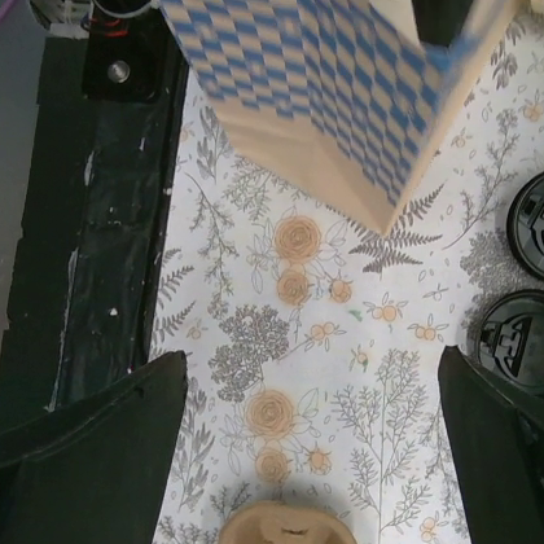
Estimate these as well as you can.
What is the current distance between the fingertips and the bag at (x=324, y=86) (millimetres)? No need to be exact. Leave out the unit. 189
